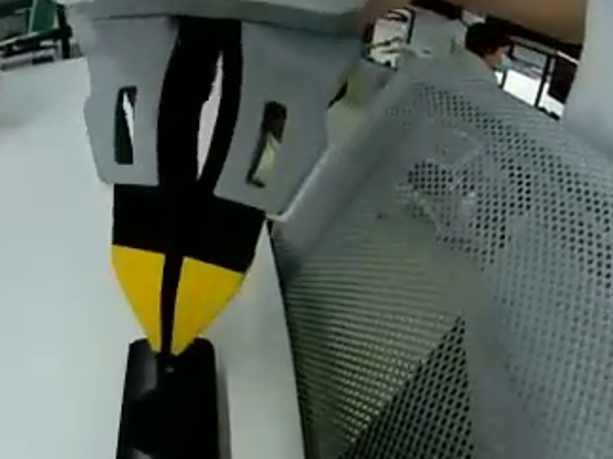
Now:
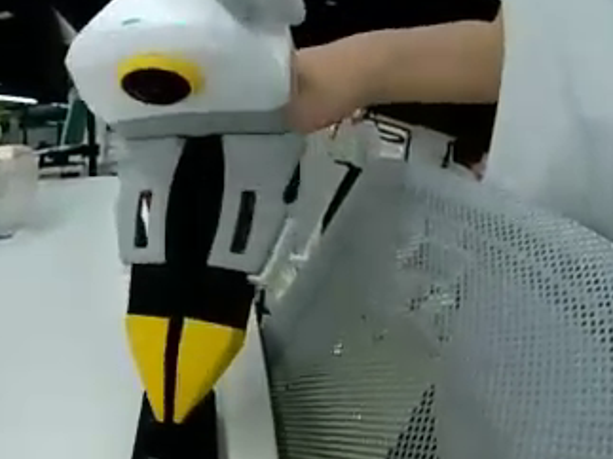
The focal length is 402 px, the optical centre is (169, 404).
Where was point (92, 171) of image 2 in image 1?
[65, 54]
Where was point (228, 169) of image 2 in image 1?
[247, 71]
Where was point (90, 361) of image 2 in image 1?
[75, 297]
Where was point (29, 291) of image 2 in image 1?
[0, 207]
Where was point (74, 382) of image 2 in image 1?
[60, 328]
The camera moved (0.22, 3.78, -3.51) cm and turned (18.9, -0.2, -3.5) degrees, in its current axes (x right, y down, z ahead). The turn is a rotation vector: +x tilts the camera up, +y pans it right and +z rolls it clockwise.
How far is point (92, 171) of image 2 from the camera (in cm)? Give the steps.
In image 1: (65, 54)
Lens distortion: too large to triangulate
Depth: about 161.0 cm
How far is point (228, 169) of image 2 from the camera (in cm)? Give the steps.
In image 1: (247, 71)
Lens distortion: too large to triangulate
Depth: about 14.4 cm
